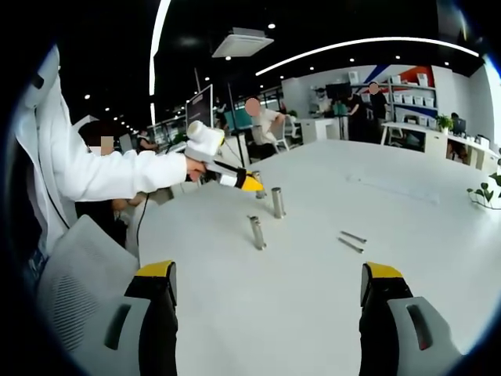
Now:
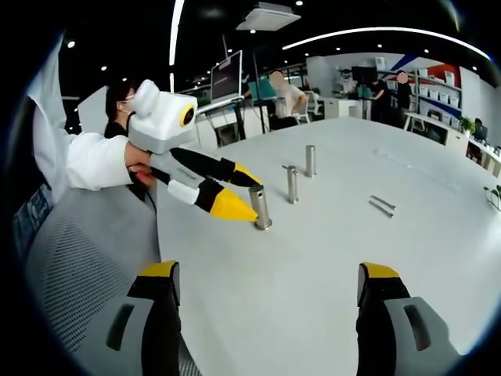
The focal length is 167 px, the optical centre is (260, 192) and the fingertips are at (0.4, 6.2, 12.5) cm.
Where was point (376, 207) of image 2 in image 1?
[346, 244]
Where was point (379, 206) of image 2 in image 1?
[348, 242]
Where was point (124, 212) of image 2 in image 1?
[109, 258]
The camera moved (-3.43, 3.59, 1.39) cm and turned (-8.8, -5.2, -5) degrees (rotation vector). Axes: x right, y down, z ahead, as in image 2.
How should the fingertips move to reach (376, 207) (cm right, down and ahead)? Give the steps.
Same point in image 1: (346, 244)
Lens distortion: too large to triangulate
Estimated depth ~ 22.5 cm
Right of the camera ~ 19.1 cm
Down from the camera ~ 2.5 cm
Offset = (right, down, depth) - fingertips = (19.1, 2.5, 22.5) - (0.4, 6.2, 12.5) = (18.7, -3.7, 10.0) cm
Is that point where the fingertips would close? no
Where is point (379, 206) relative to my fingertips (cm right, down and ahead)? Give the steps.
Same point in image 1: (348, 242)
Lens distortion: too large to triangulate
Estimated depth ~ 22.5 cm
Right of the camera ~ 19.7 cm
Down from the camera ~ 2.4 cm
Offset = (right, down, depth) - fingertips = (19.7, 2.4, 22.5) - (0.4, 6.2, 12.5) = (19.3, -3.8, 10.0) cm
Is that point where the fingertips would close? no
